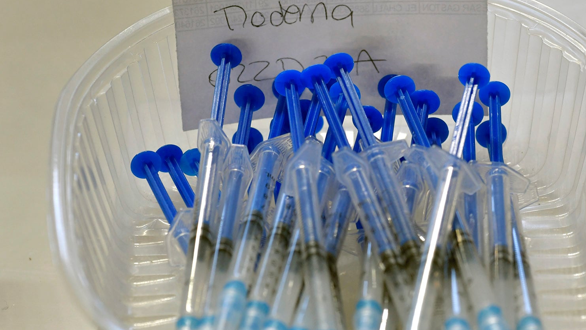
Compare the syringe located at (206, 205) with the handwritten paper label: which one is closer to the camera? The syringe
